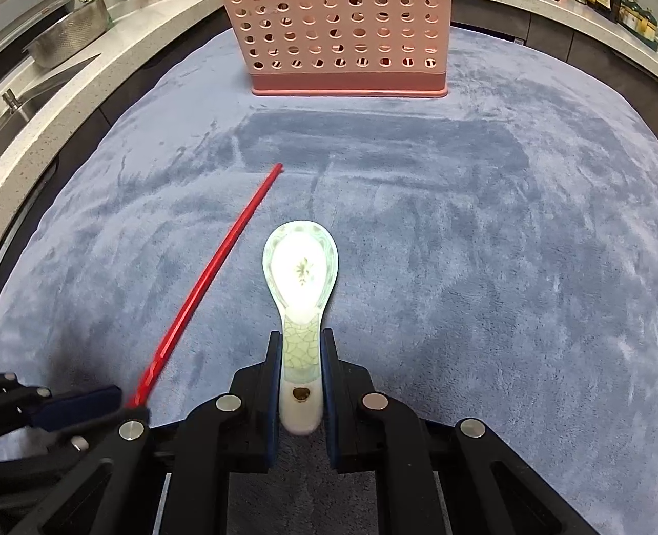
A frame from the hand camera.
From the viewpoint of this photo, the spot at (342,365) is 9.9 centimeters away.
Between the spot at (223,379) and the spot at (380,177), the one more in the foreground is the spot at (223,379).
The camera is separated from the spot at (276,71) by 24.2 centimeters.
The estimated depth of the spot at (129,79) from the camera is 35.0 centimeters.
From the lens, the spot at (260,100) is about 25.8 centimeters away.
